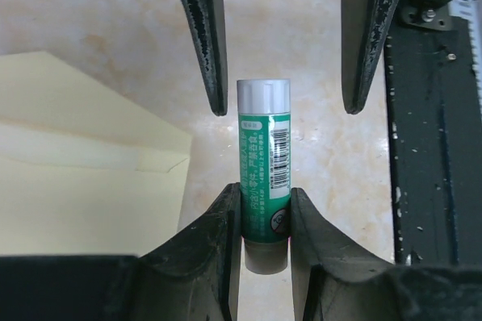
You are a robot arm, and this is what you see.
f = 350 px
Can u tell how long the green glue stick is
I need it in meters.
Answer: 0.072 metres.
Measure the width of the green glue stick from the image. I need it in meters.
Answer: 0.018 metres.
